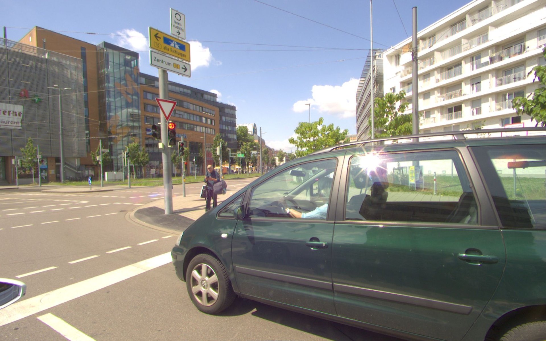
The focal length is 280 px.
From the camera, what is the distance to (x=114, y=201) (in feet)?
48.5

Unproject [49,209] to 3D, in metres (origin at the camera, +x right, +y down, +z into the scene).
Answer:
(-9.40, 1.34, 11.70)

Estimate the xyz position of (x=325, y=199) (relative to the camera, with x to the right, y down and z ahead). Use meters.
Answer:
(0.50, 0.23, 2.70)

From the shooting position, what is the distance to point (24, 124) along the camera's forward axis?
48469 mm

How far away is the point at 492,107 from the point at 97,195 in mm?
42056

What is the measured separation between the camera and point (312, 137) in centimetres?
2578

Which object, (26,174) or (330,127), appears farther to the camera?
(26,174)

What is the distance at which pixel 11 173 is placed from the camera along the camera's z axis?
4762cm

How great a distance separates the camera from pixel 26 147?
48835 millimetres

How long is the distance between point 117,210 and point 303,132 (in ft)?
56.2

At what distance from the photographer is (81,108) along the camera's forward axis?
5666 cm

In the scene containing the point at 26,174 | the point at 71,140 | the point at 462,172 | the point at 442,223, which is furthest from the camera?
the point at 71,140

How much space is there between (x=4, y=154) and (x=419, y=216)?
208ft

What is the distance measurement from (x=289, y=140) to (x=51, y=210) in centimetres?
1884

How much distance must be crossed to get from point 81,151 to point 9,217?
5513cm

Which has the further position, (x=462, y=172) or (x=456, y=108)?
(x=456, y=108)

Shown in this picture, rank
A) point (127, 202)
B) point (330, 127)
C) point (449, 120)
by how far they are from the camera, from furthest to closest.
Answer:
point (449, 120) → point (330, 127) → point (127, 202)

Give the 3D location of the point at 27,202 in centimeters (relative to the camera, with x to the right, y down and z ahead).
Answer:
(-1241, 128, 1410)

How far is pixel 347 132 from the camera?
35.0 metres

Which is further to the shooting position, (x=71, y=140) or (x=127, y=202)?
(x=71, y=140)

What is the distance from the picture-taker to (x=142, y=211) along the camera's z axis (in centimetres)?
1093

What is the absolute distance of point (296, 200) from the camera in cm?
412

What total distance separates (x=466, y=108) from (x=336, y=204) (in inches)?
1725
